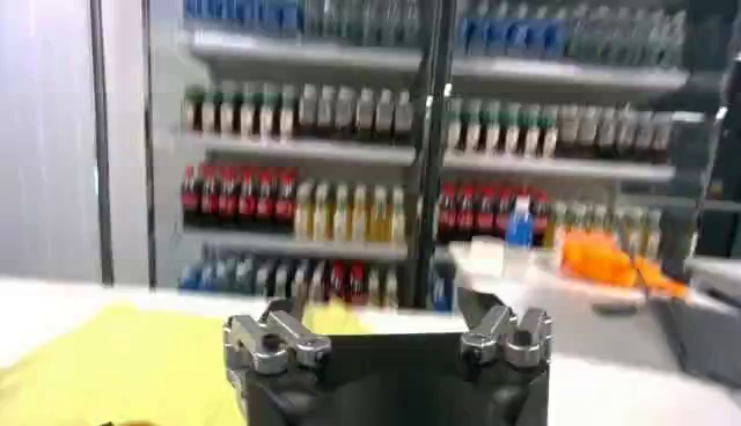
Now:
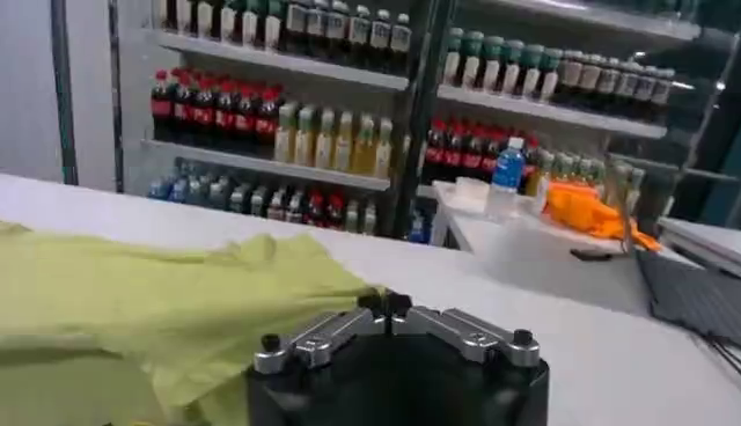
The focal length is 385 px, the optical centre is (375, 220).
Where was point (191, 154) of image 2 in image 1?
[217, 241]
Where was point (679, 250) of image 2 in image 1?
[714, 294]
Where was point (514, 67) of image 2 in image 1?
[514, 128]
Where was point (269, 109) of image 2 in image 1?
[287, 192]
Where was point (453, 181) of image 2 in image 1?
[468, 242]
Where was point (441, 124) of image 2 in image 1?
[451, 189]
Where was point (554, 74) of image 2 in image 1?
[553, 130]
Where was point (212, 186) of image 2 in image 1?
[237, 269]
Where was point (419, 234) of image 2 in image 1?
[441, 298]
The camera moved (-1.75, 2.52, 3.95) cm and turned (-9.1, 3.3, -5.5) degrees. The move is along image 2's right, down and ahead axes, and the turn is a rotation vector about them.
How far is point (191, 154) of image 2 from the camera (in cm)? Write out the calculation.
Match in image 1: (217, 241)
Lens distortion: small
With the camera's turn undone = (217, 241) rotated by (9.1, -3.3, 5.5) degrees = (191, 163)
Shift in y = 163 - 154 = 9 px, too small to triangulate
Estimated depth ≈ 134.0 cm
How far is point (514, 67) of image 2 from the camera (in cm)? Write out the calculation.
Match in image 1: (514, 128)
Lens distortion: small
With the camera's turn undone = (514, 128) rotated by (9.1, -3.3, 5.5) degrees = (507, 76)
Shift in y = 76 - 67 = 9 px, too small to triangulate
Estimated depth ≈ 134.2 cm
